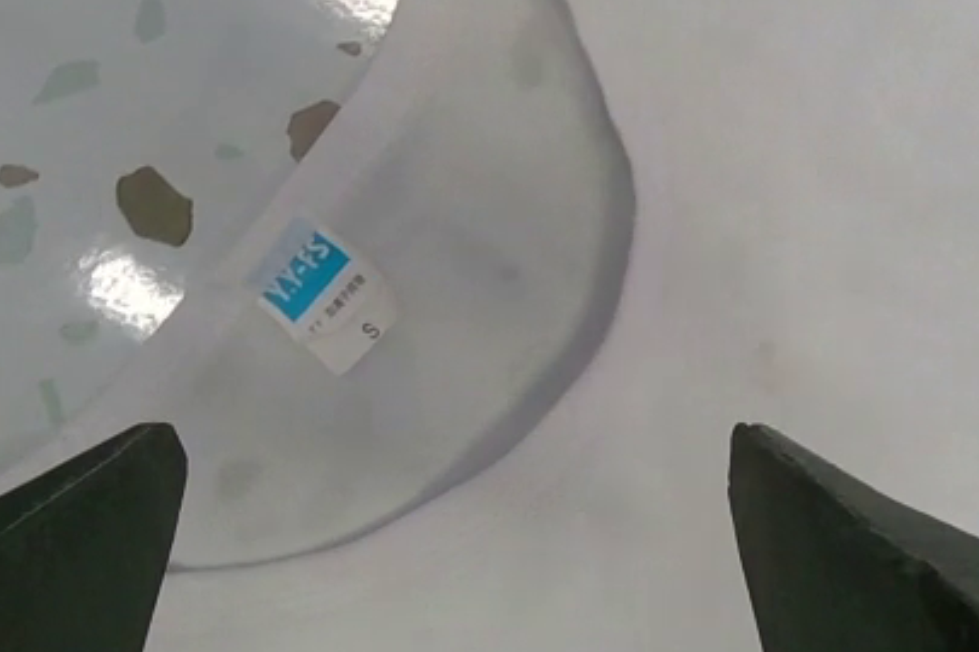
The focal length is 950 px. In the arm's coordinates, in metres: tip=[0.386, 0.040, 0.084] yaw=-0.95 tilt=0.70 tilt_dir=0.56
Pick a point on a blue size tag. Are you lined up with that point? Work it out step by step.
Blue size tag: at (322, 288)
Where the gripper would land if it went straight down: (448, 350)
Offset right in the picture ≈ -0.028 m
Offset up in the picture ≈ 0.014 m
Picture right, in the arm's axes = (cos(yaw), sin(yaw)) = (cos(-0.95), sin(-0.95)) = (0.582, -0.813)
Picture up, in the arm's axes = (-sin(yaw), cos(yaw)) = (0.813, 0.582)
Move = offset right × picture right + offset up × picture up = -0.028 × (0.582, -0.813) + 0.014 × (0.813, 0.582) = (-0.005, 0.031) m
Goal = tip + move = (0.386, 0.040) + (-0.005, 0.031) = (0.381, 0.071) m
Length of the move = √((-0.005)² + 0.031²) = 0.031 m
Lined up (within 0.02 m)? 0.031 ≥ 0.02, so no
